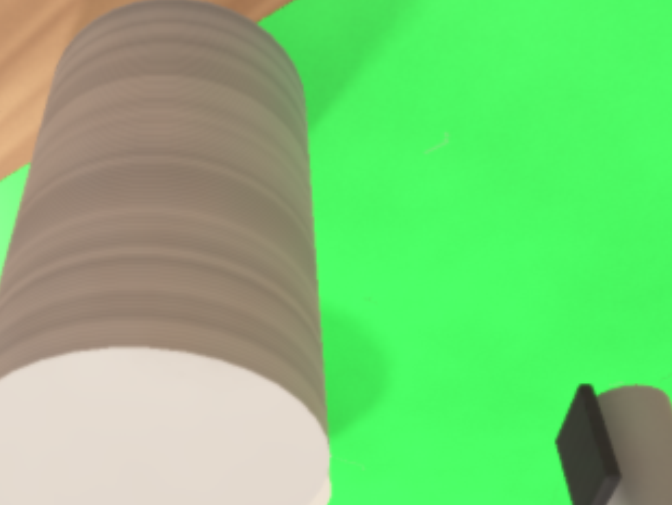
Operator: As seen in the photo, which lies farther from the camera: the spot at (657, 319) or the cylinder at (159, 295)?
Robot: spot at (657, 319)
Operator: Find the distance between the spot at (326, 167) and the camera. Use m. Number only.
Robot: 0.172
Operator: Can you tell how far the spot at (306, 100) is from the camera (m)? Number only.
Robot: 0.161
